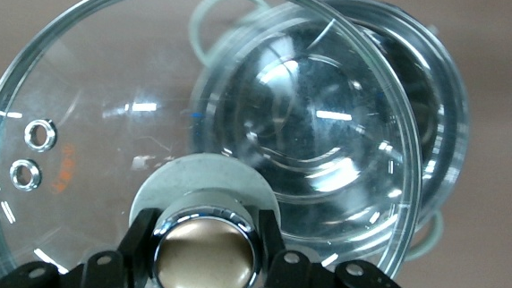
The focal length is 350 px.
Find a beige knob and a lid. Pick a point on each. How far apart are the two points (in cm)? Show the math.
Beige knob: at (204, 258), depth ≈ 13.2 cm
Lid: at (295, 88), depth ≈ 25.6 cm
Gap in the image plane ≈ 9.0 cm
Depth gap = 25.6 − 13.2 = 12.4 cm
Distance = √(gap in the image plane² + depth gap²) = √(9.0² + 12.4²) = 15.3 cm
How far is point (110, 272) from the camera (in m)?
0.107
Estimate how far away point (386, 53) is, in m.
0.296
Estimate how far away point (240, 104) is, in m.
0.271
